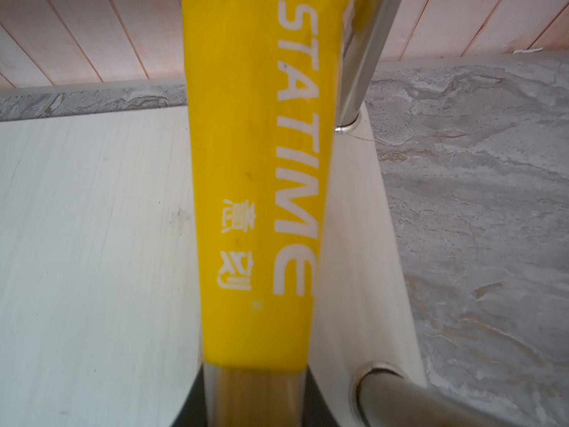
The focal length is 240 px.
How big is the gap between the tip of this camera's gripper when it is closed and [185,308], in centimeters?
5.8

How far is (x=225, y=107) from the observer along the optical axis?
69 millimetres

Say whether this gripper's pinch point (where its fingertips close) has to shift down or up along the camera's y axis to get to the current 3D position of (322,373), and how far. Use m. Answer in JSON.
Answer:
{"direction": "down", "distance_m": 0.026}

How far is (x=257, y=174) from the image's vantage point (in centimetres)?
6.8

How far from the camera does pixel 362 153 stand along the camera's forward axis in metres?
0.170

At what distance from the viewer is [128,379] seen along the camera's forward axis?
0.388 ft

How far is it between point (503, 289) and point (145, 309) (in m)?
0.256

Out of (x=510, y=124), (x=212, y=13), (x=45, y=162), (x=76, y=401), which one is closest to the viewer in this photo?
(x=212, y=13)

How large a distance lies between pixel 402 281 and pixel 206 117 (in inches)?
5.10

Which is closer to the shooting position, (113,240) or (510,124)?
(113,240)

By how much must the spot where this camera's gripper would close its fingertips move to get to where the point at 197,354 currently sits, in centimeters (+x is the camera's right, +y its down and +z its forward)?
(-3.4, 2.2, 2.9)

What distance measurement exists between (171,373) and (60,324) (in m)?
0.075

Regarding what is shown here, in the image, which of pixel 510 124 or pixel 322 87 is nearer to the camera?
pixel 322 87

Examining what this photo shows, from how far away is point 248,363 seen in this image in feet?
0.212

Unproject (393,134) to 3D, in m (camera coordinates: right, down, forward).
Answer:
(0.106, -0.074, 0.256)

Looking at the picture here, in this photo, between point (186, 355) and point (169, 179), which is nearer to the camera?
point (186, 355)

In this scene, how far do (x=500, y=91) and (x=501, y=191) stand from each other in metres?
0.108

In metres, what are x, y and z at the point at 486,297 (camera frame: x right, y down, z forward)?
(0.149, 0.059, 0.205)

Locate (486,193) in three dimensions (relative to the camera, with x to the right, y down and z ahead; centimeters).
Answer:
(17.2, -1.6, 23.5)

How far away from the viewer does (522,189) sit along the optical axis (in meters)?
0.237

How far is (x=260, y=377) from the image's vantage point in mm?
65

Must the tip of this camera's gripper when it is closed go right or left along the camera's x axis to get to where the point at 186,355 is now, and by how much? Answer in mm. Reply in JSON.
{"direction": "left", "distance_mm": 40}

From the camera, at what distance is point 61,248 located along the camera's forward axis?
140 millimetres

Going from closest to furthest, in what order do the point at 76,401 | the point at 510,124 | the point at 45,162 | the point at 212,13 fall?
the point at 212,13 → the point at 76,401 → the point at 45,162 → the point at 510,124

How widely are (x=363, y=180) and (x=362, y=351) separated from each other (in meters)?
0.093

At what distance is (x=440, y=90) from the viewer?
0.274 m

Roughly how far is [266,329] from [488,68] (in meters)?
0.352
